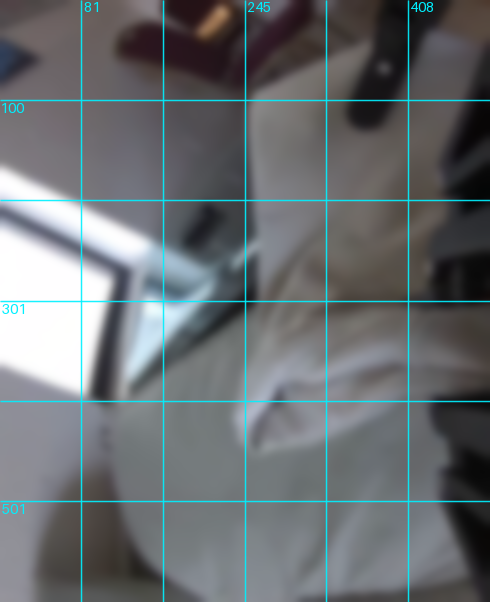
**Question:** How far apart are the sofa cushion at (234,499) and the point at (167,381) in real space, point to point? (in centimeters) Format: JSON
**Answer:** {"estimate_cm": 20.0}

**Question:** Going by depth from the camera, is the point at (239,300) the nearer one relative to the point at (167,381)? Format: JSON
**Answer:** {"estimate": false}

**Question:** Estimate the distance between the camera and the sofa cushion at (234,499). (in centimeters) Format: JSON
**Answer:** {"estimate_cm": 34.8}

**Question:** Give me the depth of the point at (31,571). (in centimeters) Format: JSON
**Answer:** {"estimate_cm": 45.7}

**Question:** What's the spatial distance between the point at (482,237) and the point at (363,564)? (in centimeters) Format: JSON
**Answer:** {"estimate_cm": 29.7}

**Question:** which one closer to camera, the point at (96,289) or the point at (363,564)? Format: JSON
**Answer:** {"estimate": "point at (363,564)"}

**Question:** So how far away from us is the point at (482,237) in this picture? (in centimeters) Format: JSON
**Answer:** {"estimate_cm": 6.9}

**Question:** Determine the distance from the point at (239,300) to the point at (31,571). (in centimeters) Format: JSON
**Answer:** {"estimate_cm": 54.5}

